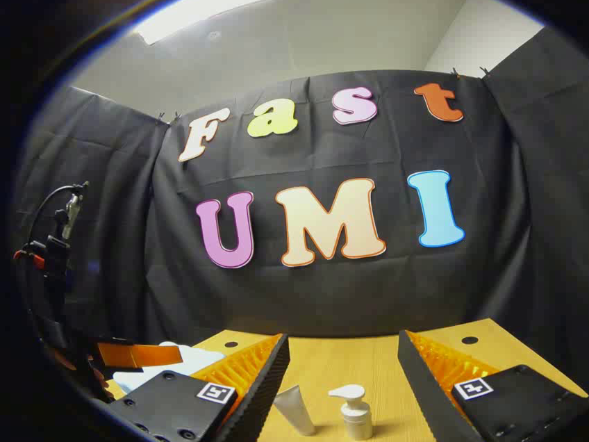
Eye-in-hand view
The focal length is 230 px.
* **sensor-to-spot at pixel x=467, y=124 distance:** 66.4 cm
* **Euclidean distance the spot at pixel x=344, y=354 to the spot at pixel x=187, y=149:** 127.2 cm
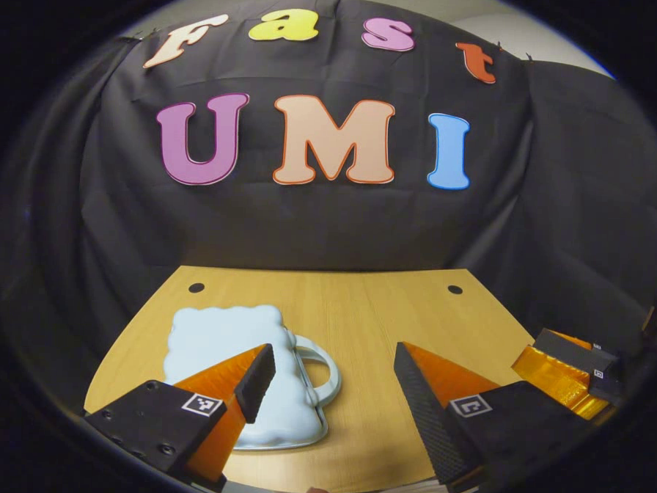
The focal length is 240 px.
* **sensor-to-spot at pixel x=312, y=284 distance:** 71.3 cm
* **Euclidean distance the spot at pixel x=325, y=119 to the wooden table at x=366, y=305:** 58.3 cm
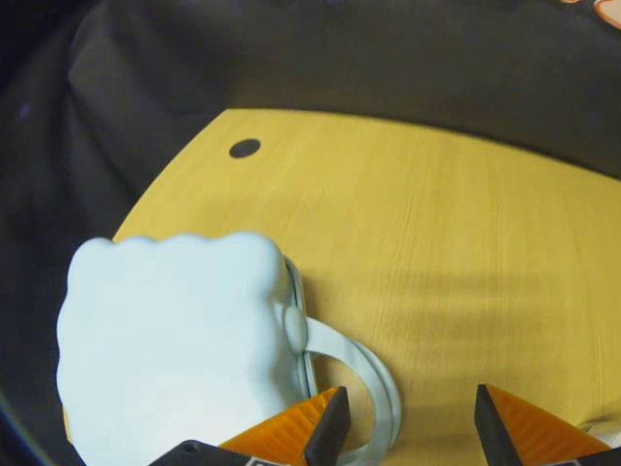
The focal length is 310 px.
* **sensor-to-wooden desk at x=476, y=230 distance:** 33.4 cm
* **Euclidean distance the wooden desk at x=476, y=230 to the spot at pixel x=558, y=244:** 11.6 cm
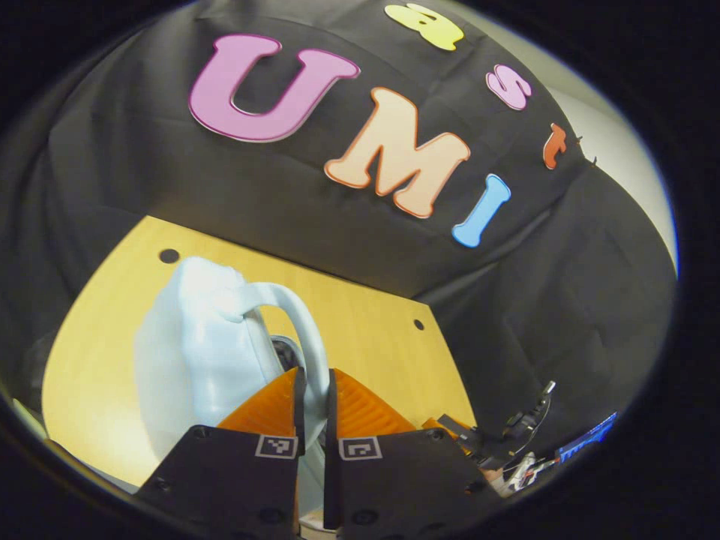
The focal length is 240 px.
* **sensor-to-wooden desk at x=365, y=323 distance:** 69.3 cm
* **Euclidean distance the spot at pixel x=508, y=166 to the wooden desk at x=365, y=323:** 72.2 cm
